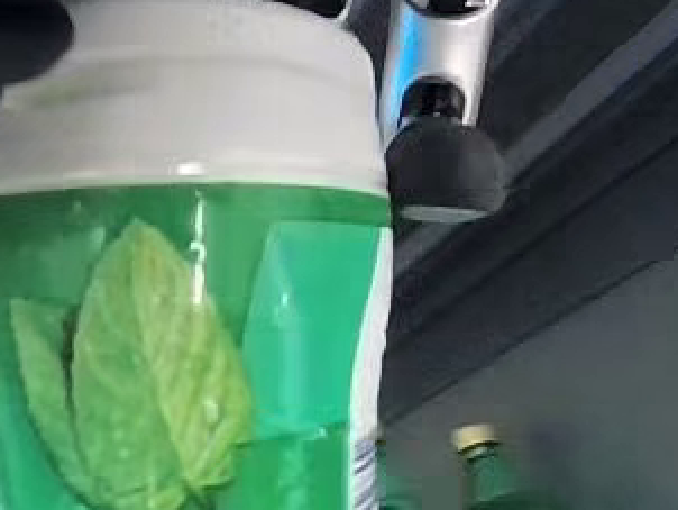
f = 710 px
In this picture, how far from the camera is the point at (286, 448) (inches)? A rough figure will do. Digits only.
3
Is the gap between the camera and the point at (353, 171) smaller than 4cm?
Nope
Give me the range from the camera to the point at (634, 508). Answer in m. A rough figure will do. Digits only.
0.47
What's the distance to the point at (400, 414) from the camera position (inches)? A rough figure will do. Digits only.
25
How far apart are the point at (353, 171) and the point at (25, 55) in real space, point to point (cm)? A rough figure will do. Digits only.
4
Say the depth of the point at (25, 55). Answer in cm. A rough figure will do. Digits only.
6
